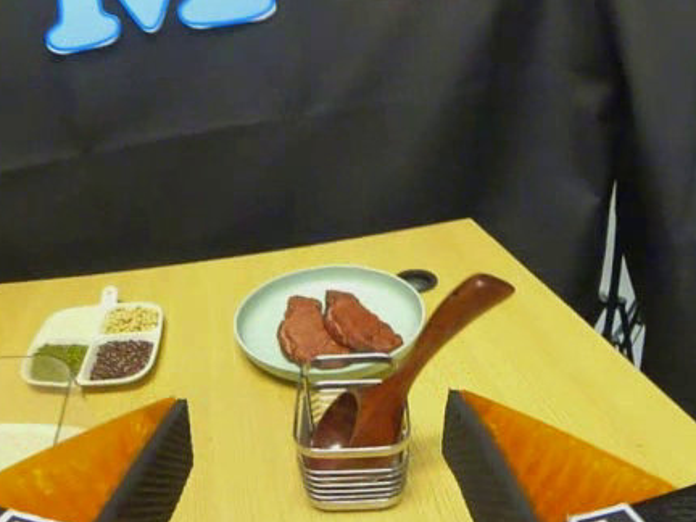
what's the real distance the spot at (685, 82) to the wooden spoon at (430, 348)
Use mm. Answer in JSON.
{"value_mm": 645}
How much extra depth does the spot at (250, 52) have over the wooden spoon at (430, 348)? Use mm. Answer in JSON.
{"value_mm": 392}
Tell me the distance from the viewpoint to the spot at (210, 129). Use mm. Answer in JSON.
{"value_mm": 734}
Is the spot at (303, 269) out past 400 mm from the camera? Answer in JSON.
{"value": true}
